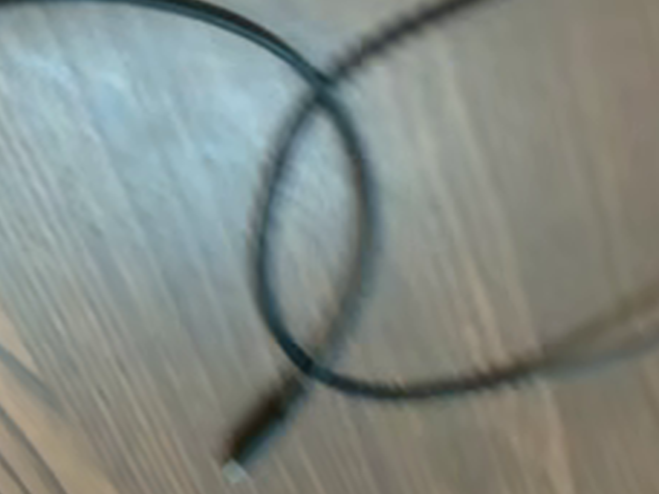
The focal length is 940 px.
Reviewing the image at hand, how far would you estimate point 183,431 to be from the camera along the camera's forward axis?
31.8cm

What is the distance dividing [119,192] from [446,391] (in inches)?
5.84

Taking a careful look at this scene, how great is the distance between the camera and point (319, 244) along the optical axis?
309 millimetres

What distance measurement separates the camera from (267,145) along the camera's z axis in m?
0.288

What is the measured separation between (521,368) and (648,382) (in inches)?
2.55

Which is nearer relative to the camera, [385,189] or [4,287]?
[4,287]

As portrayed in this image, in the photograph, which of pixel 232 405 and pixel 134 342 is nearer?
pixel 134 342

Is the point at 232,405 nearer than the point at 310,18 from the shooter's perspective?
No

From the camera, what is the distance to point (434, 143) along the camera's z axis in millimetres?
310

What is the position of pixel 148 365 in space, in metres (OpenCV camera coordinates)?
(-0.059, 0.038, 0.303)

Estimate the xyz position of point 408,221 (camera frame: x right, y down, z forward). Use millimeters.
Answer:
(26, -9, 318)

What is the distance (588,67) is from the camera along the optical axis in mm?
321

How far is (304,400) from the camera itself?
1.085 ft

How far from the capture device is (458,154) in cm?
31.5

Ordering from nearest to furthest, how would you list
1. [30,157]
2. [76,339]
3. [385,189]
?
[30,157] → [76,339] → [385,189]

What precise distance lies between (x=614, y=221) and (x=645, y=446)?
113 mm

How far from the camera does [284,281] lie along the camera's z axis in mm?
309

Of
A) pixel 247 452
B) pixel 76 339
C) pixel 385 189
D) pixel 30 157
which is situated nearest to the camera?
pixel 30 157

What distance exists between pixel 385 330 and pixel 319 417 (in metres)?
0.039

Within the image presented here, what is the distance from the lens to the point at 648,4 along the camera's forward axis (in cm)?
32.1

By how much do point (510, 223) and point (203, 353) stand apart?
116 millimetres

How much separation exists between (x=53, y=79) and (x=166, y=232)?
0.059 meters

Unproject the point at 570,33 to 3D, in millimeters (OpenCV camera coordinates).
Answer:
(79, -71, 314)
